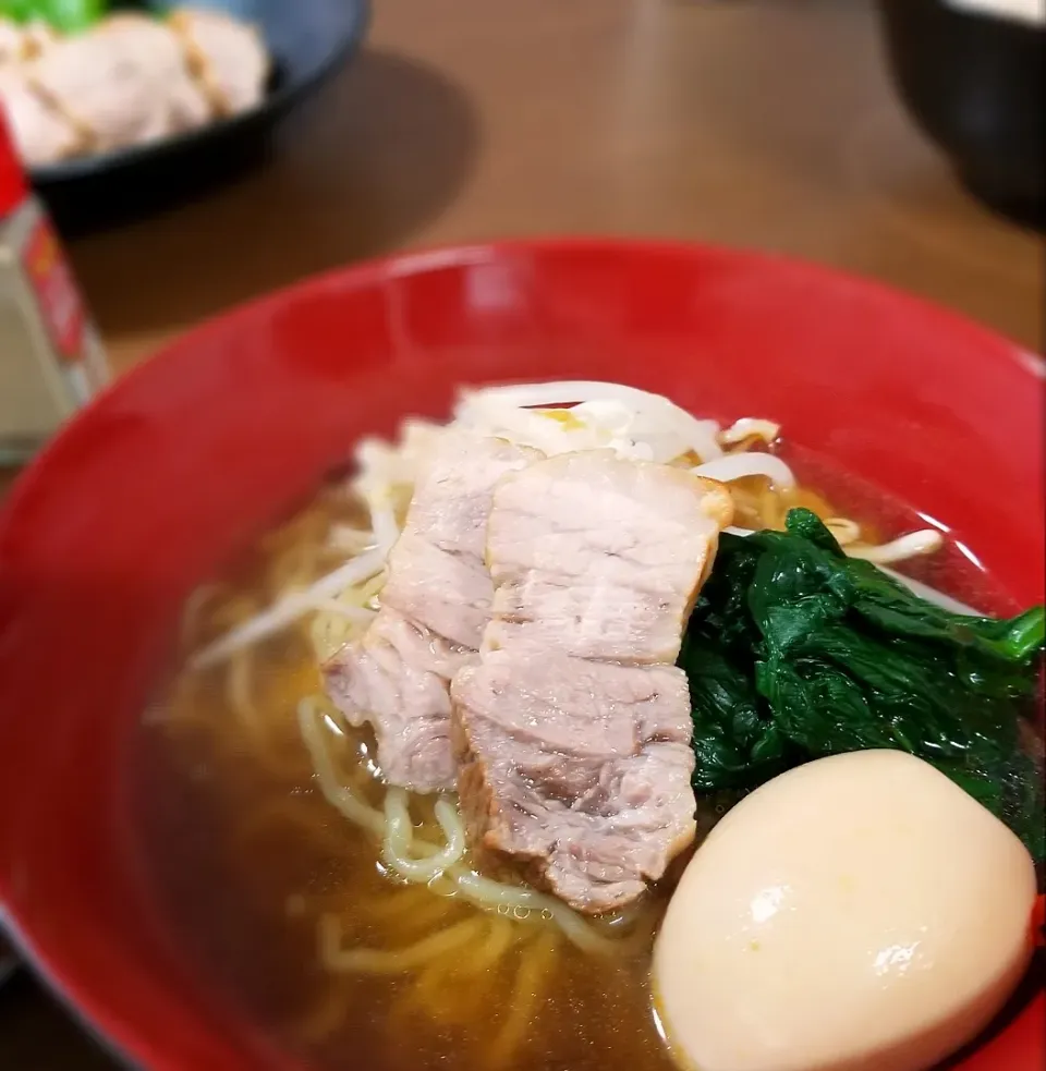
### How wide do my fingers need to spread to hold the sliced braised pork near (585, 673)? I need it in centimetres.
Just about 3.6 cm.

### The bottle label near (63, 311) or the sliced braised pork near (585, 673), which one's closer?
The sliced braised pork is the nearer one.

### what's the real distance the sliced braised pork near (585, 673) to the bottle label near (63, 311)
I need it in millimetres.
I'd say 172 mm.

